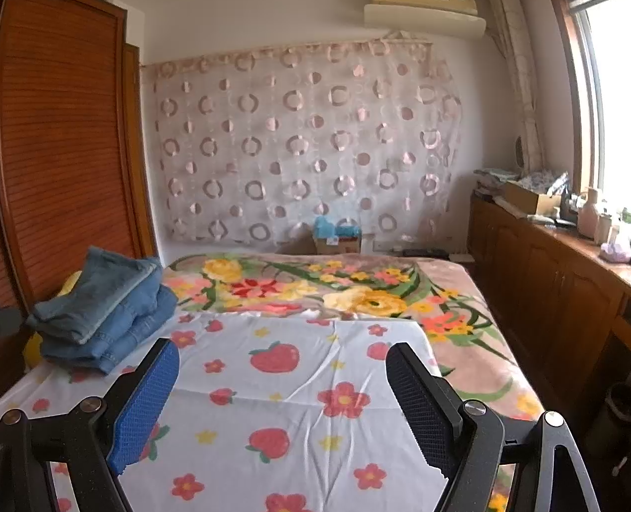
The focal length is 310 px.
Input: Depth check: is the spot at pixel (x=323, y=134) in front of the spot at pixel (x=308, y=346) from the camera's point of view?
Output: no
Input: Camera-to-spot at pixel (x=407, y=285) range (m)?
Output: 1.29
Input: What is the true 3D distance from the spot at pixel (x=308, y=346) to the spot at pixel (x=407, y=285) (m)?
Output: 0.90
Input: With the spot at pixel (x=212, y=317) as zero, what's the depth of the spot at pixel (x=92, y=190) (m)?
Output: 0.42
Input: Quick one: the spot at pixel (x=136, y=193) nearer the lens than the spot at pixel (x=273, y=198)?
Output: yes
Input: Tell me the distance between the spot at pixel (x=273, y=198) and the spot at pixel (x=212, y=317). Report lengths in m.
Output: 1.69
